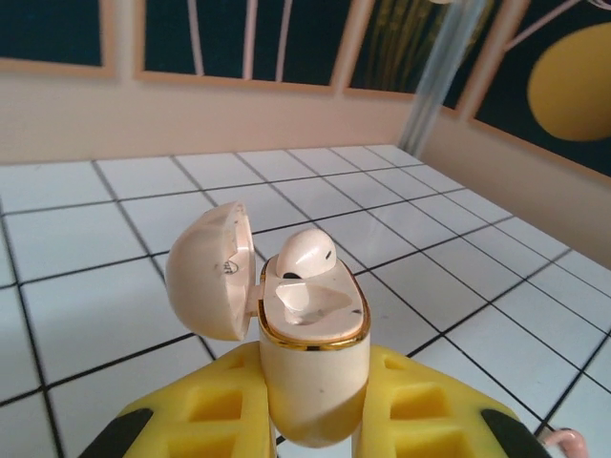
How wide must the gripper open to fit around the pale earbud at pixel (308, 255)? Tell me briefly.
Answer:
Roughly 0.6in.
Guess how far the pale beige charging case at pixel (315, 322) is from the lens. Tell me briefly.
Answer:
2.8in.
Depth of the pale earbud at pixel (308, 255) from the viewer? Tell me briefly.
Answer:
3.6in or so.
